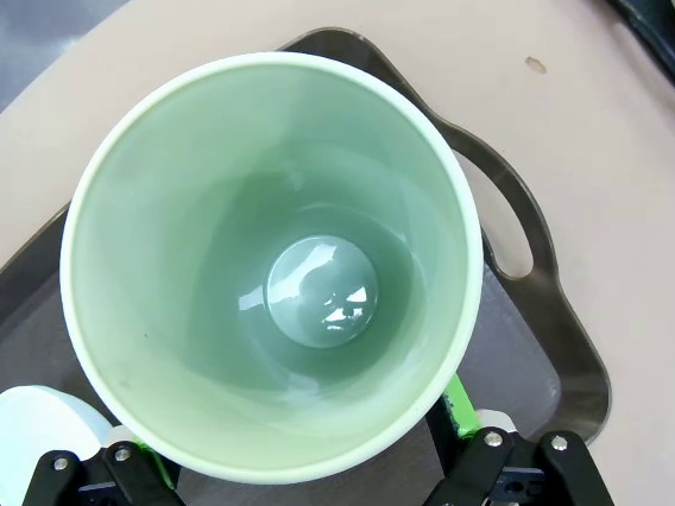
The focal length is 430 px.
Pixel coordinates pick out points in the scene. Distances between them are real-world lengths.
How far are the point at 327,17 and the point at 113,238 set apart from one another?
0.783 ft

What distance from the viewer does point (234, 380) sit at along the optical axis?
0.409 feet

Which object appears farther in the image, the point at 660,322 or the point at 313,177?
the point at 660,322

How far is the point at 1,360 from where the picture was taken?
24.7cm

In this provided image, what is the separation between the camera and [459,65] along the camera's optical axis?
257mm

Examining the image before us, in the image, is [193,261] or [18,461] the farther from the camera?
[18,461]

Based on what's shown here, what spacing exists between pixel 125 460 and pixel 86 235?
0.055 m

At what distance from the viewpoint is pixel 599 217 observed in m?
0.239

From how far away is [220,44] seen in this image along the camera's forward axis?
0.269m

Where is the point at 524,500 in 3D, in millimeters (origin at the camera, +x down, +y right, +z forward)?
(62, 47, 89)

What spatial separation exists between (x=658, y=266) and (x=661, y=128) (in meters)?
0.103

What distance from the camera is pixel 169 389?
9.4 cm

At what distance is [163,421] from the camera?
0.084 metres

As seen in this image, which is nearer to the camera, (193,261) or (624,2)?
(193,261)

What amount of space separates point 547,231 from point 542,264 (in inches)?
0.75

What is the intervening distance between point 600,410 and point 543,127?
0.579 ft

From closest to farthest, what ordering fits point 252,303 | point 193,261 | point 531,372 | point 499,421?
point 499,421
point 193,261
point 252,303
point 531,372

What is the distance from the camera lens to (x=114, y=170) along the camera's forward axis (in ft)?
0.289

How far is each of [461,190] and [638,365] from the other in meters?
0.243

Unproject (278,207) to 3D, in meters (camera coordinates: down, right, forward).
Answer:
(-0.016, -0.021, 0.150)

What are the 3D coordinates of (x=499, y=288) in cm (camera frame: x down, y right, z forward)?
(2.0, 9.2, 23.5)

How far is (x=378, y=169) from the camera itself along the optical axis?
11.0 cm

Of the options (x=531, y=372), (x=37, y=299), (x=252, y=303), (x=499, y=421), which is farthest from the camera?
(x=37, y=299)
